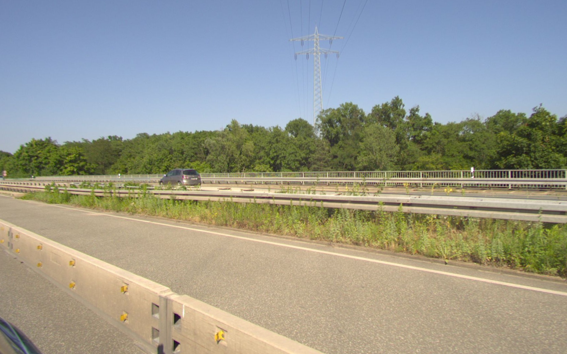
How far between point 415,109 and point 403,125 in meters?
5.39

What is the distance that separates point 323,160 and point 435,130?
28.5m

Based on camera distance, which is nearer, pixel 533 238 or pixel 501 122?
pixel 533 238

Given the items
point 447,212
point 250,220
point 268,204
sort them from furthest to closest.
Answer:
point 268,204 → point 250,220 → point 447,212

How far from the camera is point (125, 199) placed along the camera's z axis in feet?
47.1

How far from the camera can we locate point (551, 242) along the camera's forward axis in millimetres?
4956

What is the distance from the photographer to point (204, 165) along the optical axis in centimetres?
7219

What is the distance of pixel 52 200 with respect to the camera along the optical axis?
63.9 feet

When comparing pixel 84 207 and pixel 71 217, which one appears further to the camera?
pixel 84 207

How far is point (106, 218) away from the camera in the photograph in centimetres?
1326

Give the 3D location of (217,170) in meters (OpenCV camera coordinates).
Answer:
(-13.25, -1.19, 68.97)

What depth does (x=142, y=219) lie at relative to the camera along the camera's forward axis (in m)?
12.3

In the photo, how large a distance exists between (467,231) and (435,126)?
256 feet

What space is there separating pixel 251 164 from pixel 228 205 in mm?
61840

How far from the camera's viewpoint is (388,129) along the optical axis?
66.4 metres

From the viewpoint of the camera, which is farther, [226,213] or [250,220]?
[226,213]

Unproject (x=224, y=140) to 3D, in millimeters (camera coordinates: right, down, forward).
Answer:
(-12453, -7586, 72559)

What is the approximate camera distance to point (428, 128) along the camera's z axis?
7530cm

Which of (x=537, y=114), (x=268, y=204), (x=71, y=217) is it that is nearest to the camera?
(x=268, y=204)

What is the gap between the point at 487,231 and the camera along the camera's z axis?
6233 millimetres

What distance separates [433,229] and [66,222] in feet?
39.1

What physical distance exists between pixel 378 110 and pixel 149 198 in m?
71.5

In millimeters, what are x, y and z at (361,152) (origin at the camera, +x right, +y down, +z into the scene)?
(17676, -5397, 77140)
